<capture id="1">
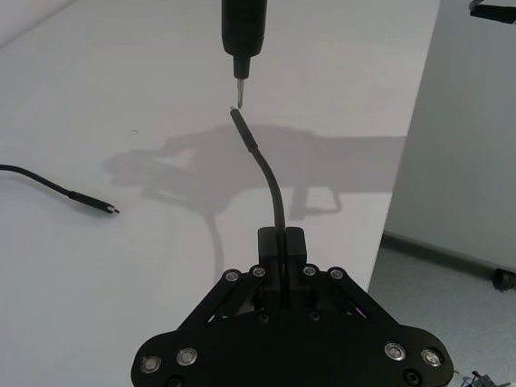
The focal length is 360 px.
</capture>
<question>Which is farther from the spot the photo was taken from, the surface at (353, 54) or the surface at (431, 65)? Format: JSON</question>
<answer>{"answer": "surface at (431, 65)"}</answer>
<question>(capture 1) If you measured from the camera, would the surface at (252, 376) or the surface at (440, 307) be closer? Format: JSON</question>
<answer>{"answer": "surface at (252, 376)"}</answer>
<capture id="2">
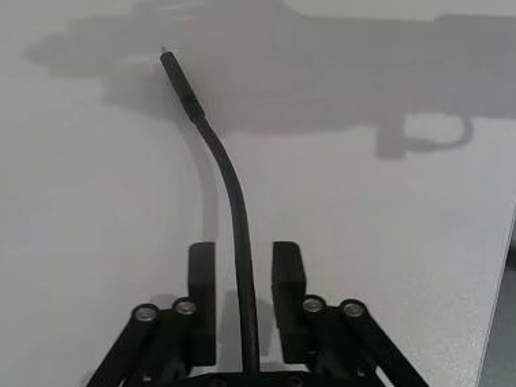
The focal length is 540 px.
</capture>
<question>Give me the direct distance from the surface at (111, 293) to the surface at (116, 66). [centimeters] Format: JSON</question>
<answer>{"answer_cm": 11.7}</answer>
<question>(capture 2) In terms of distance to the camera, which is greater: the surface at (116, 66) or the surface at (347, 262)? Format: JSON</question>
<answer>{"answer": "surface at (116, 66)"}</answer>
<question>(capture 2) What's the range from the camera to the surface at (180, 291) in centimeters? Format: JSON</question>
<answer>{"answer_cm": 18.5}</answer>
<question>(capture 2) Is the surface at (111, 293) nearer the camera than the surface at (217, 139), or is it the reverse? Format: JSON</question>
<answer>{"answer": "surface at (111, 293)"}</answer>
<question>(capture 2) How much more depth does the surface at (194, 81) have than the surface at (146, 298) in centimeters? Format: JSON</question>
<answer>{"answer_cm": 6.0}</answer>
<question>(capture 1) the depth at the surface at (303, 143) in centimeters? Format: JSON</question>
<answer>{"answer_cm": 31.9}</answer>
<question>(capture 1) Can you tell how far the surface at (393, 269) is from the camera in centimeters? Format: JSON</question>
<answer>{"answer_cm": 112.2}</answer>
